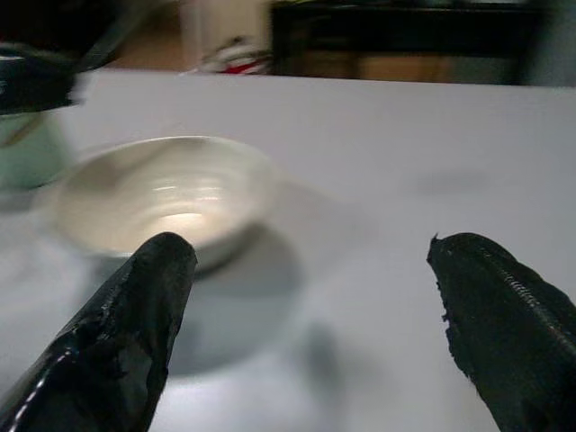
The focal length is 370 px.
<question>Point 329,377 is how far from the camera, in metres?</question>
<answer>About 0.200 meters.</answer>
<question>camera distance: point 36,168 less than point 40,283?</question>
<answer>No.</answer>
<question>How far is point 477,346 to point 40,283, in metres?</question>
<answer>About 0.291 meters.</answer>
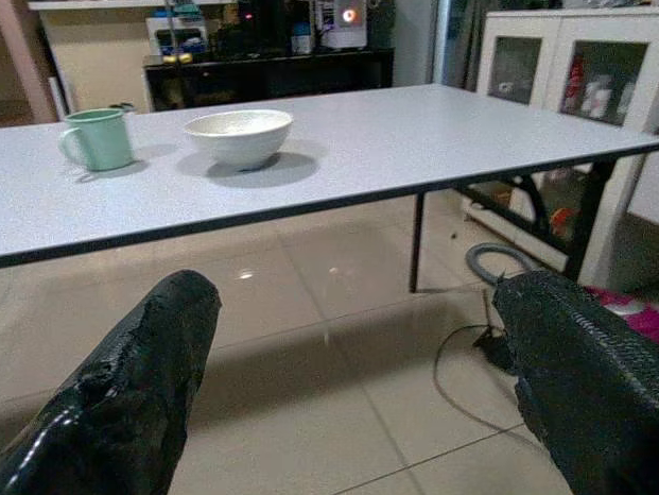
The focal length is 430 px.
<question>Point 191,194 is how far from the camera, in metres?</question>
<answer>About 0.518 meters.</answer>
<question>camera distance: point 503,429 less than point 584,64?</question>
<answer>Yes.</answer>
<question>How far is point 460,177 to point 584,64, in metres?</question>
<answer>About 0.938 meters.</answer>
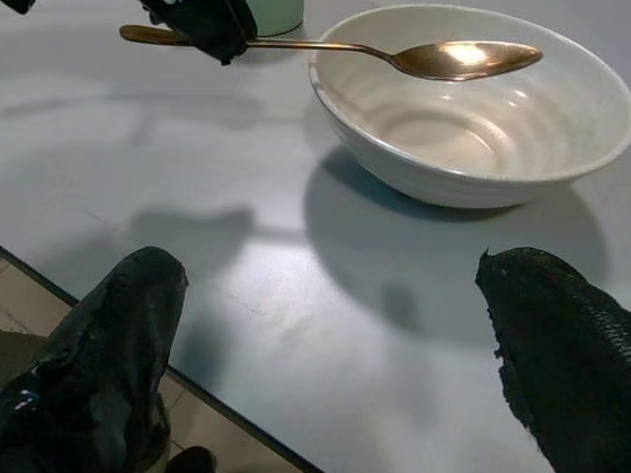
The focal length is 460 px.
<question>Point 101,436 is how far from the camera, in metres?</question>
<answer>About 0.064 meters.</answer>
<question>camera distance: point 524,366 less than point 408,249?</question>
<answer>Yes.</answer>
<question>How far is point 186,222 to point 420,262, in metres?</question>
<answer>About 0.125 meters.</answer>
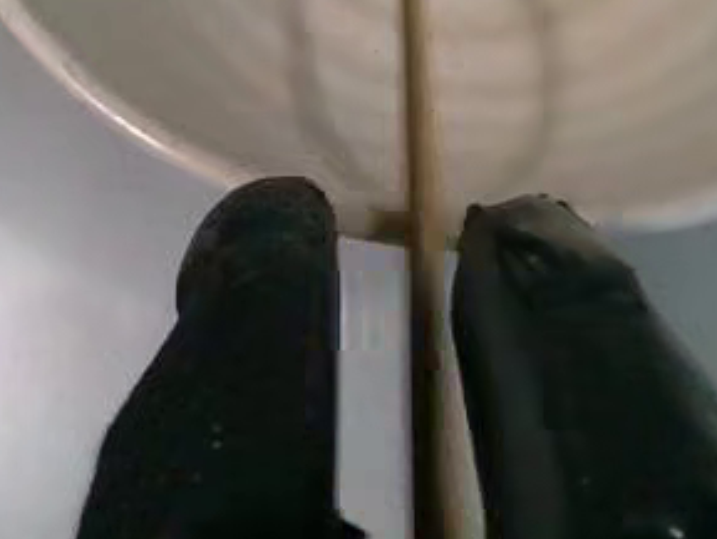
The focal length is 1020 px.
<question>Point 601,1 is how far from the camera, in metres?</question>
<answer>About 0.155 meters.</answer>
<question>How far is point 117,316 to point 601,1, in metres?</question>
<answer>About 0.092 meters.</answer>
